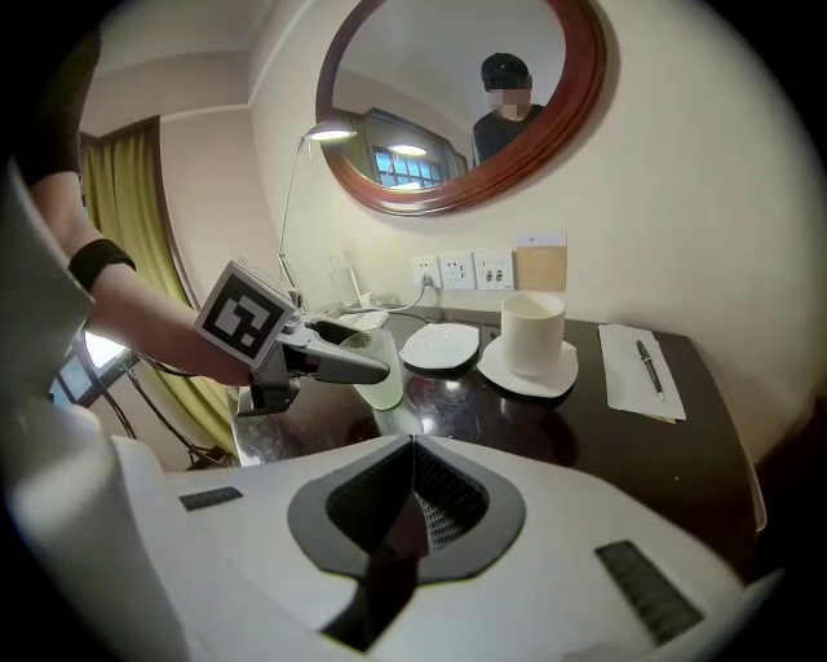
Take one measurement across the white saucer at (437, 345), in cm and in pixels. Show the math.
True span ~ 14.0 cm
Edge pixels: (403, 346), (477, 346)
Span in the image = 477 - 403 = 74 px
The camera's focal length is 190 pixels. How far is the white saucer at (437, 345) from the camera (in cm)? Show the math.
Depth = focal length * true span / span in the image = 190 * 14.0 / 74 = 35.9 cm
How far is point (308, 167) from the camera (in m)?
0.581
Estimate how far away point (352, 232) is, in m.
0.622
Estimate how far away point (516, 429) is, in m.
0.193
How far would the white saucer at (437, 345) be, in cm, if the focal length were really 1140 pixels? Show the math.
Depth = focal length * true span / span in the image = 1140 * 14.0 / 74 = 215.7 cm
